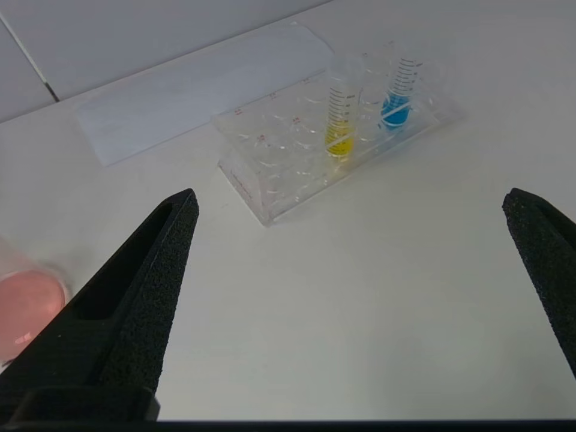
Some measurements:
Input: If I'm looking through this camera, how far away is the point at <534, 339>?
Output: Its depth is about 31.4 centimetres.
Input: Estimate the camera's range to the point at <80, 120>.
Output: That's 41.5 centimetres.
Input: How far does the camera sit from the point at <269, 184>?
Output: 38.7 centimetres.
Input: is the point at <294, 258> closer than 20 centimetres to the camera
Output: no
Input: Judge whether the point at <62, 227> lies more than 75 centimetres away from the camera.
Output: no
